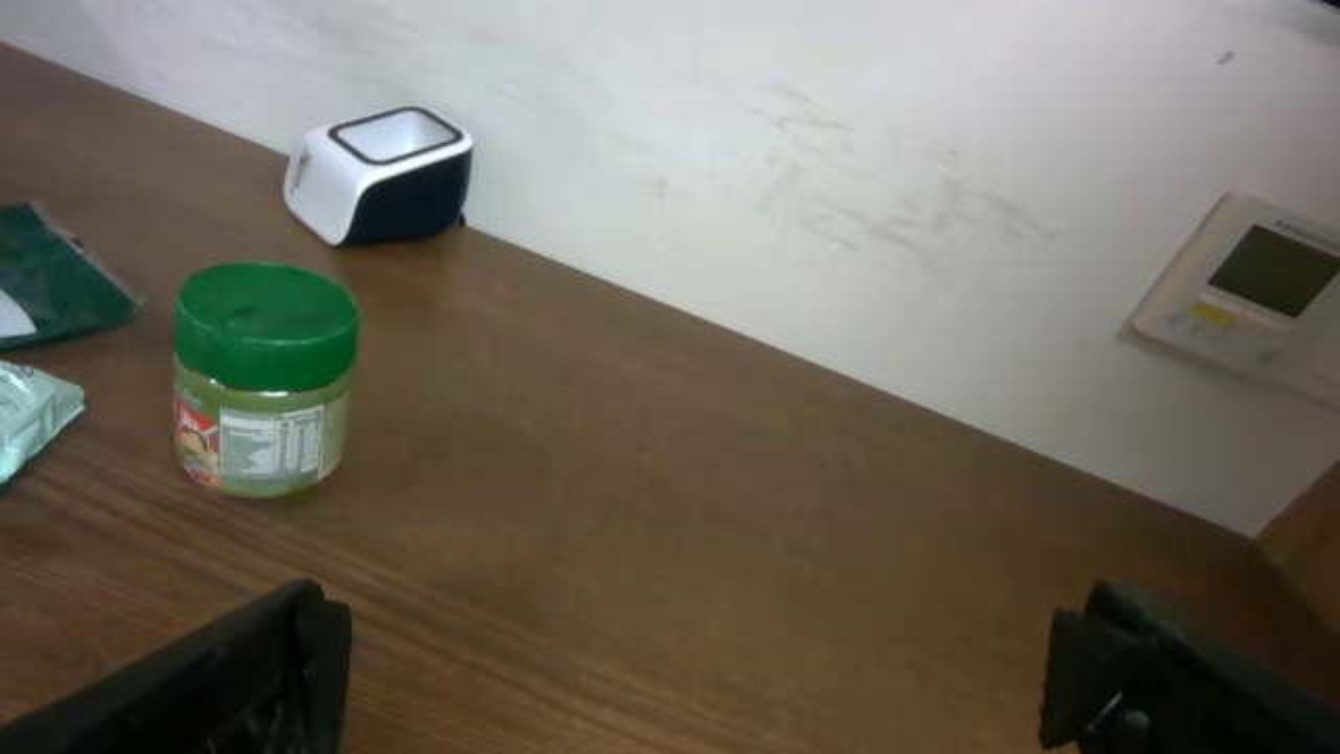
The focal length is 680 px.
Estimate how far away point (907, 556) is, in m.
0.434
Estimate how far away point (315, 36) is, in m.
0.578
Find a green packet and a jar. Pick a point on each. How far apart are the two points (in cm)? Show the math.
Green packet: at (68, 300), depth ≈ 34.7 cm
Jar: at (266, 317), depth ≈ 26.6 cm
Gap in the image plane ≈ 15.2 cm
Depth gap = 34.7 - 26.6 = 8.1 cm
Total distance = √(gap in the image plane² + depth gap²) = √(15.2² + 8.1²) = 17.2 cm
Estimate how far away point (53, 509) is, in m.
0.259
